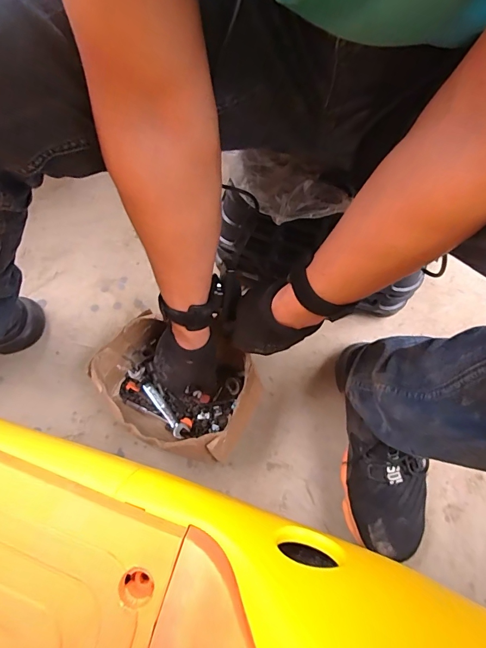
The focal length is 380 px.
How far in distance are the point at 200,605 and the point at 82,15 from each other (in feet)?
1.08

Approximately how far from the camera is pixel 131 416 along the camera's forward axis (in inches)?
21.60

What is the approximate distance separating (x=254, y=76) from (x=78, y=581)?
0.41m

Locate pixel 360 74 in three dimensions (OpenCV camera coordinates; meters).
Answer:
(0.092, -0.195, 0.298)

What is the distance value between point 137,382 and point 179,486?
0.30 meters

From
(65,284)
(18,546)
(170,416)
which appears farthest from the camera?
(65,284)

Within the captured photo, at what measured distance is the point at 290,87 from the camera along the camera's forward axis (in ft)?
1.14

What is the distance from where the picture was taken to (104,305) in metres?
0.63

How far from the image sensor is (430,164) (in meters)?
0.21

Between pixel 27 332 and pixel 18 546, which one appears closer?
pixel 18 546

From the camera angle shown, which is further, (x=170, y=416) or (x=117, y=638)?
(x=170, y=416)

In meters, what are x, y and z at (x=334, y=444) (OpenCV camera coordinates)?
(0.127, 0.167, 0.529)

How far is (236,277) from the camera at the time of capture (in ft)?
1.47

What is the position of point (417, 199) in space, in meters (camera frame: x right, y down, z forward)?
(0.101, -0.073, 0.222)

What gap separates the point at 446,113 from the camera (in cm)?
20.8

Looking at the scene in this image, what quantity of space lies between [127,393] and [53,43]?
1.402 feet

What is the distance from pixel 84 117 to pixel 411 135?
22.9 centimetres

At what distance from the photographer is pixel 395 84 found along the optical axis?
28.8cm

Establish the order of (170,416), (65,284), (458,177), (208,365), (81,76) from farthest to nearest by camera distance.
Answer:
(65,284) > (170,416) > (208,365) > (81,76) > (458,177)

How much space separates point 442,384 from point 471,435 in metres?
0.05

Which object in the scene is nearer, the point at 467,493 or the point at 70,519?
the point at 70,519

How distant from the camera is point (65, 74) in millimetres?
254

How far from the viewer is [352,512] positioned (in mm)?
469
